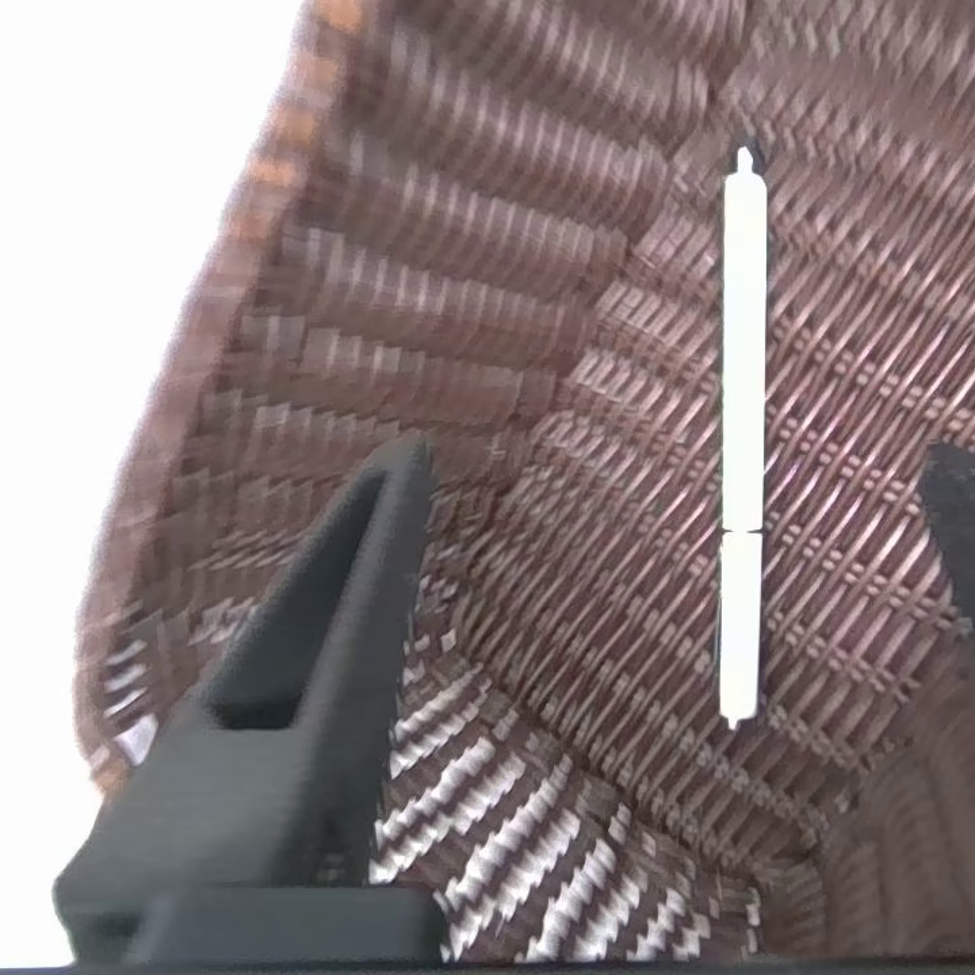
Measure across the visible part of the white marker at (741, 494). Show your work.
Actual size ≈ 14.1 cm
Edge pixels: (739, 721), (746, 149)
Size in pixels = √((746 - 739)² + (721 - 149)²) = 572 px
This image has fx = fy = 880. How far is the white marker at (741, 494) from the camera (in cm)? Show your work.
Distance from the camera = focal length × actual size / size in pixels = 880 × 14.1 / 572 = 21.7 cm
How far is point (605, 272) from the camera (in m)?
0.229
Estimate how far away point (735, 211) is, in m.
0.204
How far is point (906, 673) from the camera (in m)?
0.203
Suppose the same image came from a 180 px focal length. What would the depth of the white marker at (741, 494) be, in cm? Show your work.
Distance from the camera = focal length × actual size / size in pixels = 180 × 14.1 / 572 = 4.4 cm
